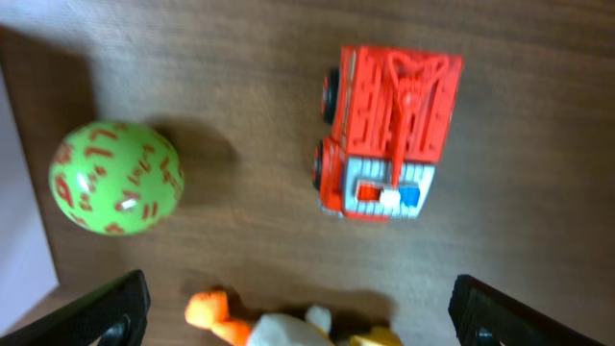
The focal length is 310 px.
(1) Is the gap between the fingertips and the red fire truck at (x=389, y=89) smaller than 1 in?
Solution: no
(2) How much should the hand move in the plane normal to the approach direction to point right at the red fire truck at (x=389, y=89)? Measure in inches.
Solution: right: 1.4 in, up: 1.9 in
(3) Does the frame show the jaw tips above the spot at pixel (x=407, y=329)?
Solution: yes
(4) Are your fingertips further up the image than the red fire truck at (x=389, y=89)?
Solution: no
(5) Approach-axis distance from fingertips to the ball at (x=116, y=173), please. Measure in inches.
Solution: 2.6 in
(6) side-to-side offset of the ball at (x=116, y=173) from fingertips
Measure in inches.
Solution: left: 3.6 in
